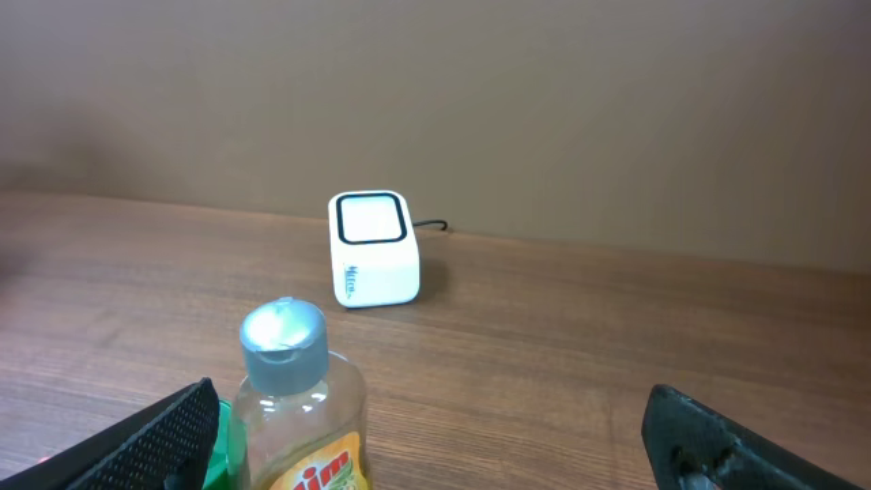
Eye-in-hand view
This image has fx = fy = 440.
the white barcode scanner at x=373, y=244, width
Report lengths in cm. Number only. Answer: 8.9
